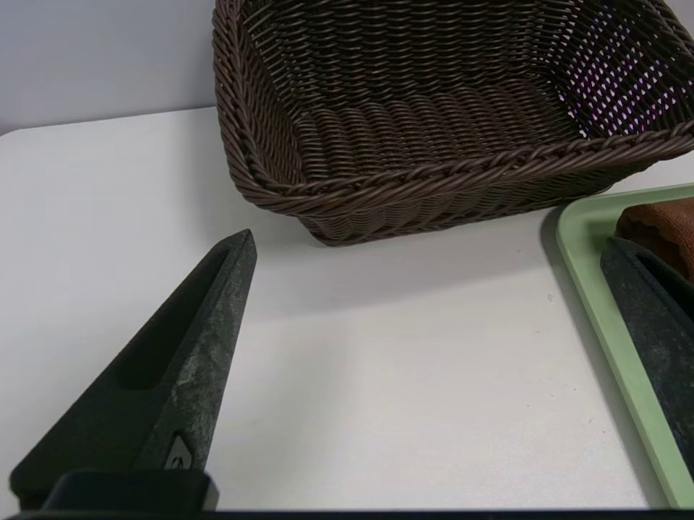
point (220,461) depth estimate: 26.5cm.
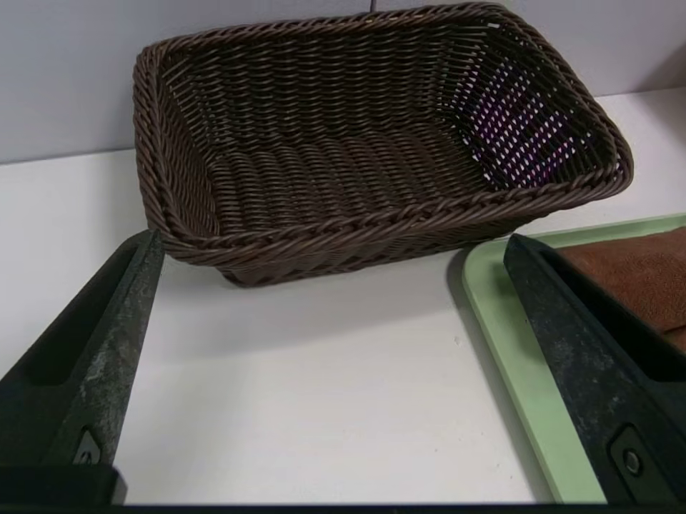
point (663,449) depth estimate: 7.5cm.
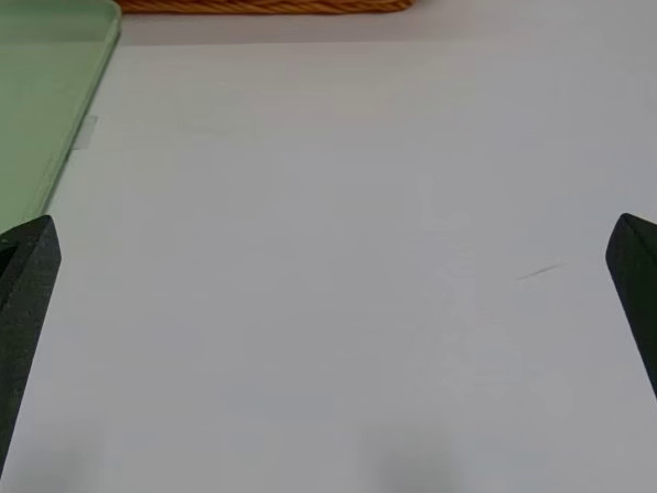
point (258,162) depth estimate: 33.5cm.
